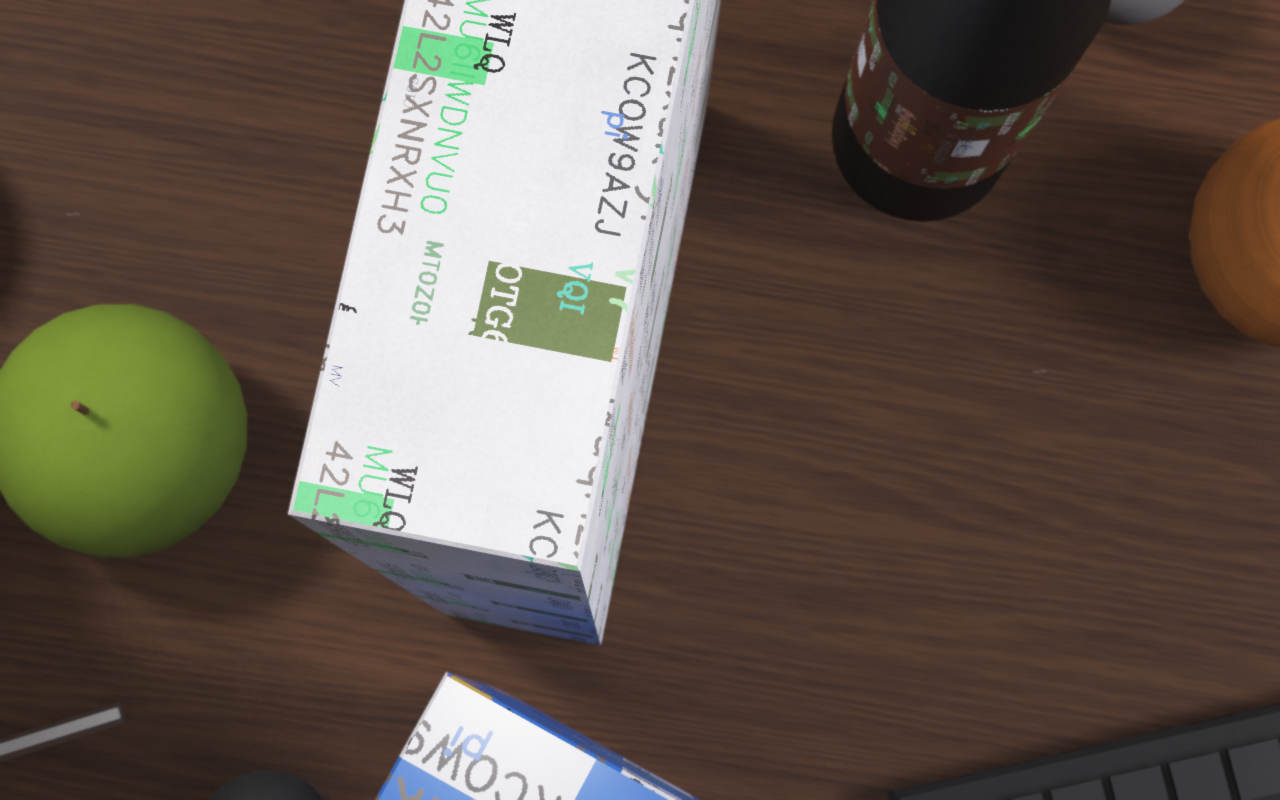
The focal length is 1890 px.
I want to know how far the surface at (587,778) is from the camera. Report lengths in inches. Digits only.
16.3
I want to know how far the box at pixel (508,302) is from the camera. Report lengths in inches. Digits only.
12.9
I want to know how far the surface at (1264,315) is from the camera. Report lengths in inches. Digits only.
22.8
